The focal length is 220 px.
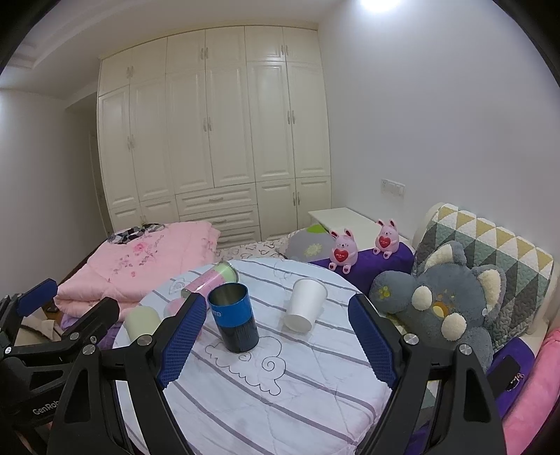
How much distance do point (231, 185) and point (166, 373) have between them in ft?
6.72

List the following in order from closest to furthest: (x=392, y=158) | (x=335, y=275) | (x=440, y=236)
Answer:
1. (x=335, y=275)
2. (x=440, y=236)
3. (x=392, y=158)

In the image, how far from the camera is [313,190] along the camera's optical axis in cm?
218.3

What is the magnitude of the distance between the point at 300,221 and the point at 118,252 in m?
1.74

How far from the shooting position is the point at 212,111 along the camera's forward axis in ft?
5.56

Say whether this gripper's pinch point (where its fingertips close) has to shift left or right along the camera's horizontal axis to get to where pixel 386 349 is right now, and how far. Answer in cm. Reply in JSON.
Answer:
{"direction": "right", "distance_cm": 4.3}

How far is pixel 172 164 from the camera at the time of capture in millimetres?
1785

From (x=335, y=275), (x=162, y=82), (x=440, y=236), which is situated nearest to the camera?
(x=335, y=275)

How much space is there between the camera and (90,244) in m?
2.42

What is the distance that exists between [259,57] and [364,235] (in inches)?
76.42

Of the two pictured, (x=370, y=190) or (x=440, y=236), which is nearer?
(x=440, y=236)

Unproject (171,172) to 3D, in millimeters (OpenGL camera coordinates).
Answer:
(-989, 644, -1811)

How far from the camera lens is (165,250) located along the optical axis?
113.2 cm

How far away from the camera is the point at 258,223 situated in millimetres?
2172

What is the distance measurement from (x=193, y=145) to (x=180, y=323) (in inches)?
80.82

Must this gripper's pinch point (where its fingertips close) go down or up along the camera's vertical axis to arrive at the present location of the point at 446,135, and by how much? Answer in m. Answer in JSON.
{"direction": "up", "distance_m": 0.564}

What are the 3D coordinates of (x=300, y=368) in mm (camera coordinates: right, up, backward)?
(38, -200, -293)

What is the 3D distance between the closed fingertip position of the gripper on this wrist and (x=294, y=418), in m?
0.22

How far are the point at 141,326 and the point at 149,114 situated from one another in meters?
2.08

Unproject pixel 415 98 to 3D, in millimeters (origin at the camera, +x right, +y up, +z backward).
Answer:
(800, 809, -835)

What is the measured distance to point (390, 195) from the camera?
1.32 meters

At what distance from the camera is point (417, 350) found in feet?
0.21

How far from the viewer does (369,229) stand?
4.729ft

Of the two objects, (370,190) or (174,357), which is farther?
(370,190)

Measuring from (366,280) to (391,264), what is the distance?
0.455ft

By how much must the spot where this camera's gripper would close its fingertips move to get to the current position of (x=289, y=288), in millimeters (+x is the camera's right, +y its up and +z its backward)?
(32, -76, -368)

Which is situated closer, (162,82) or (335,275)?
(335,275)
